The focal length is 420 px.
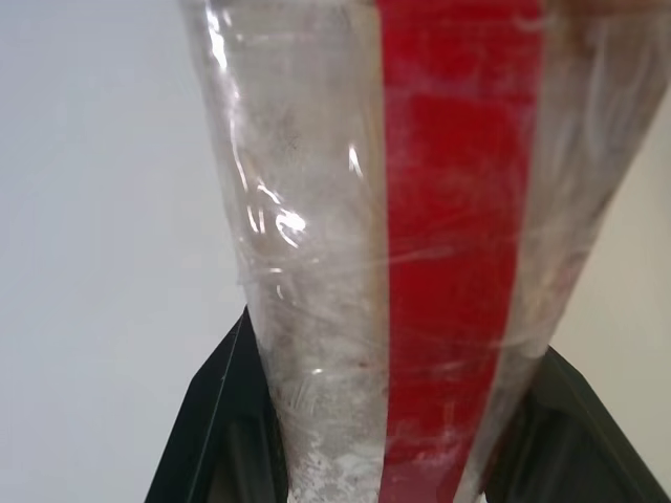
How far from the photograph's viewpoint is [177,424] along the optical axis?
66 millimetres

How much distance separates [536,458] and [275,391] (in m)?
0.043

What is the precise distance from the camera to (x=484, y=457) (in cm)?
6.5

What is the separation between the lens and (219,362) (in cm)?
7.1

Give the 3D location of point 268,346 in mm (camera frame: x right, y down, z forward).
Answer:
(-11, 16, 70)

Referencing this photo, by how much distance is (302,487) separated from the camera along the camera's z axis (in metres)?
0.071

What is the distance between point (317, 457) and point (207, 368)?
2.4cm

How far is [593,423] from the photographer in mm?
64

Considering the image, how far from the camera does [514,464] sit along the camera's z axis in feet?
0.216

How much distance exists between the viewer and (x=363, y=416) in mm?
65

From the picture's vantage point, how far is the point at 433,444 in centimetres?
6.4

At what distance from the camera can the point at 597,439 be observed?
6.4 cm

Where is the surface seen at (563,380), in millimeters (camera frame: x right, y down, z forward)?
(37, 21, 66)

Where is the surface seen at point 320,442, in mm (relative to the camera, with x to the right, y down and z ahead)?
(-2, 31, 67)

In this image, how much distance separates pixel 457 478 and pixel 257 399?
0.113 ft
